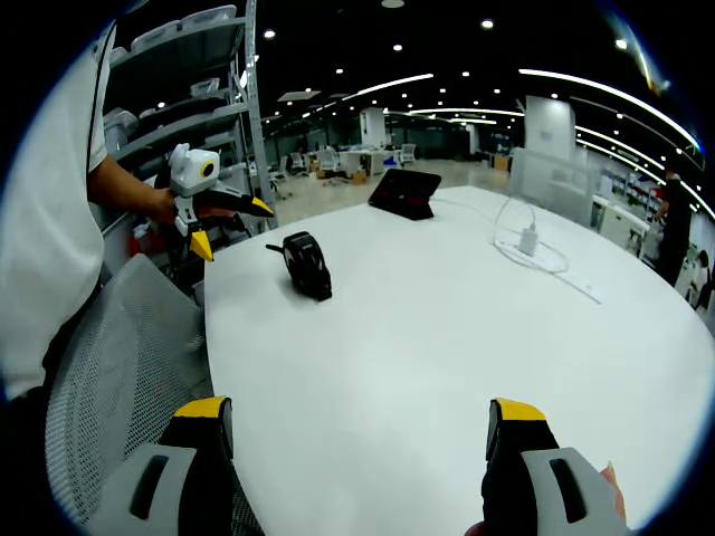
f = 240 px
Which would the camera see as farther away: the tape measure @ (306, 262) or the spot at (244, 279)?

the spot at (244, 279)

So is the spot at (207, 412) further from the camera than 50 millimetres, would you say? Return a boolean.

true

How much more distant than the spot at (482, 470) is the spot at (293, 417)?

~62 millimetres

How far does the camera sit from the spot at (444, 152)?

~4908 millimetres

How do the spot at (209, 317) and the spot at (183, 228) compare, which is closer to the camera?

the spot at (183, 228)

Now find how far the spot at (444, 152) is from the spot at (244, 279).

~6009 millimetres

